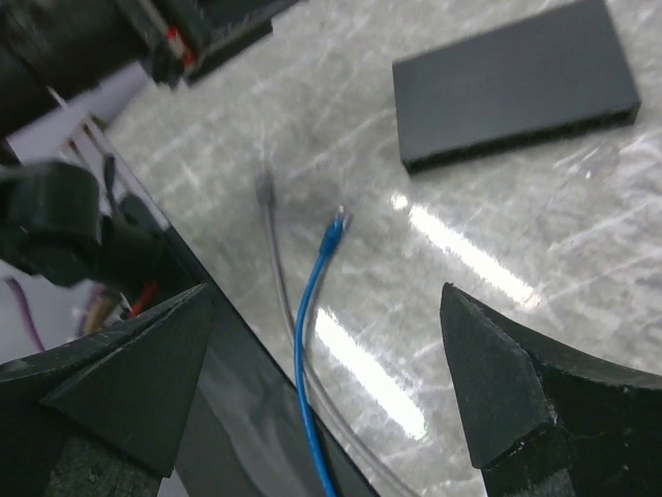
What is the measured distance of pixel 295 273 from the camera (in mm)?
348

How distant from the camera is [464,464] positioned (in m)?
0.25

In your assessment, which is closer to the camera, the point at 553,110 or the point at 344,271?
the point at 553,110

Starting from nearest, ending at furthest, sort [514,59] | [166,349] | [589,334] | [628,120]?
1. [166,349]
2. [589,334]
3. [628,120]
4. [514,59]

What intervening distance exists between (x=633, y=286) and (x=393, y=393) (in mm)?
166

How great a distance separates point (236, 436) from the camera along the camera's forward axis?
31.6 cm

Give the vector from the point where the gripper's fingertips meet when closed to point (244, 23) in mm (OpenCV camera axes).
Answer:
(-46, -140, 72)

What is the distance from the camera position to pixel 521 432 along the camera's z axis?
8.2cm

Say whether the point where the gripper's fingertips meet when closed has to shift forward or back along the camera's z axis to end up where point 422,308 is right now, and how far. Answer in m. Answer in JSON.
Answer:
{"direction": "forward", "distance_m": 0.144}

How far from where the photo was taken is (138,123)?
0.52m

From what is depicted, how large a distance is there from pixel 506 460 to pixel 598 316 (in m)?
0.20

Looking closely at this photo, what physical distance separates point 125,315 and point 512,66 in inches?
16.30

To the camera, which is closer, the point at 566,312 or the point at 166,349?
the point at 166,349

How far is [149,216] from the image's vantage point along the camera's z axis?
44.8 cm

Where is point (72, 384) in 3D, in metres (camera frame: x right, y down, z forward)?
(-0.048, 0.025, 0.072)

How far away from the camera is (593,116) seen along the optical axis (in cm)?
26.6

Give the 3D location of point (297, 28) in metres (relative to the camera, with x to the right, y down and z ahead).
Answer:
(-0.047, -0.245, 0.455)

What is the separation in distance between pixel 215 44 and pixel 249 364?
237 mm

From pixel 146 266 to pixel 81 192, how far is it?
9.8 cm

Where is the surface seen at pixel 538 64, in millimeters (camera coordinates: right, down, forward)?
(144, -131, 291)

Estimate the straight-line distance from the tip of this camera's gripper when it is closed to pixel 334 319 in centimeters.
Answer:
17.4

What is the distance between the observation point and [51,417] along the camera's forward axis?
0.07 metres

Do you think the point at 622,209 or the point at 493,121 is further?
the point at 493,121

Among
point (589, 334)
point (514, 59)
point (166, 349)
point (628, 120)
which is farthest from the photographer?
point (514, 59)

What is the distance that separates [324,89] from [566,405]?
1.279 ft

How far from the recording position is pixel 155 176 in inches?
18.61

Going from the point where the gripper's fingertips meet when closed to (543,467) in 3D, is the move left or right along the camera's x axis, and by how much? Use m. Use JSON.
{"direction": "right", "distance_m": 0.043}
